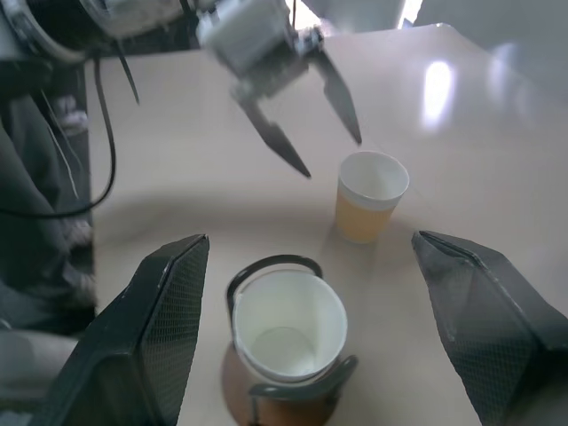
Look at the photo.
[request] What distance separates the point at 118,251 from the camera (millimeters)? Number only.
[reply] 376
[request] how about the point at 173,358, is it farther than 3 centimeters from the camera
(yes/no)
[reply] yes
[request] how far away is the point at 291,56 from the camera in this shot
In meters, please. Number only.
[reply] 0.220
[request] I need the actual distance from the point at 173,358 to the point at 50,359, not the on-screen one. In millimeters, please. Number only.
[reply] 478
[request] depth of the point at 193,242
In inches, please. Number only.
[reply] 3.7
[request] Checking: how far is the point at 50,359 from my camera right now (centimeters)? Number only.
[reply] 43.8
